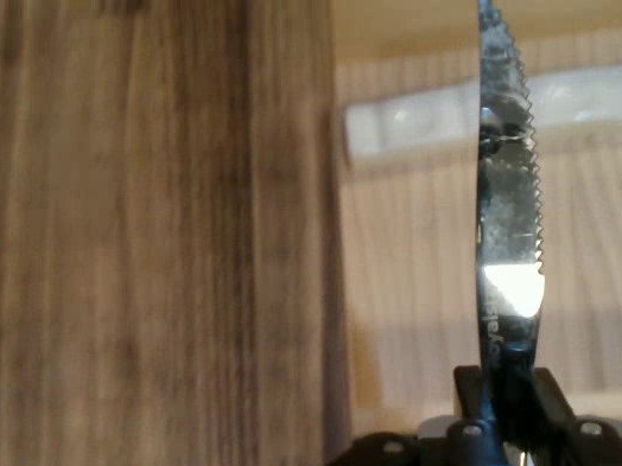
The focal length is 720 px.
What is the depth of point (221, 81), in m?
0.435
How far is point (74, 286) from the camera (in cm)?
41.8
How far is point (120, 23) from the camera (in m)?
0.452
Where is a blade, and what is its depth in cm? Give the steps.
Pixel: (509, 255)
Edges: (477, 207), (539, 205)
Apparent size = sqrt((539 - 477)**2 + (207 - 205)**2) = 62 px
Actual size ~ 1.4 cm
Depth = focal length * actual size / apparent size = 720 * 1.4 / 62 = 16.3 cm
